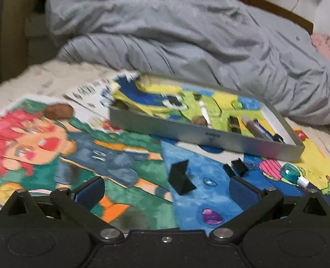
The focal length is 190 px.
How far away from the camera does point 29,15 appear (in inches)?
29.70

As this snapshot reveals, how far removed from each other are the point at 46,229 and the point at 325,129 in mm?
718

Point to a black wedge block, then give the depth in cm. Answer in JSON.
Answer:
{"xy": [181, 178], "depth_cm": 21.2}

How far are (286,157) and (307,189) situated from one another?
0.075 metres

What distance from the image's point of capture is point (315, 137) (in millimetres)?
410

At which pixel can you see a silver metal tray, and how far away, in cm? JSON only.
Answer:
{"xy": [185, 131], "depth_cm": 29.4}

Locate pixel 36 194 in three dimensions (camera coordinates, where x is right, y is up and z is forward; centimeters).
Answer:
(-13.5, -6.4, 16.4)

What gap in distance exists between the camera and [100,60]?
57.3cm

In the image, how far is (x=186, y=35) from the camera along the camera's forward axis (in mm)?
515

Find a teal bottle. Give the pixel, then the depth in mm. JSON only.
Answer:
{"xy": [291, 173], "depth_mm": 252}

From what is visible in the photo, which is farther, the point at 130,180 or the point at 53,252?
the point at 130,180

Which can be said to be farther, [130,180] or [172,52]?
[172,52]

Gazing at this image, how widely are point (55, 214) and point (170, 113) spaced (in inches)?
12.45

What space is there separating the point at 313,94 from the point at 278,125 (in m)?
0.199

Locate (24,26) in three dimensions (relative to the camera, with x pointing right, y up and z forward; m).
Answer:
(-0.836, 0.627, 0.779)

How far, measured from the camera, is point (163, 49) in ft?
1.750

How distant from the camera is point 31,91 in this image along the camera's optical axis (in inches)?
14.44

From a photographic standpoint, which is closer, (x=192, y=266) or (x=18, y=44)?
(x=192, y=266)

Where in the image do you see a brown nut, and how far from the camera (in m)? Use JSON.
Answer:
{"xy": [59, 111], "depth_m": 0.316}

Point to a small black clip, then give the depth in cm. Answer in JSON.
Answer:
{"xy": [240, 167], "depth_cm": 25.6}

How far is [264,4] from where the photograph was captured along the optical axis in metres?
0.987

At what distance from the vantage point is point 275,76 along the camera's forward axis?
47.6 centimetres

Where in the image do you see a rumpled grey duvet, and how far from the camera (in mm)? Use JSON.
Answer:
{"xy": [190, 38], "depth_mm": 516}
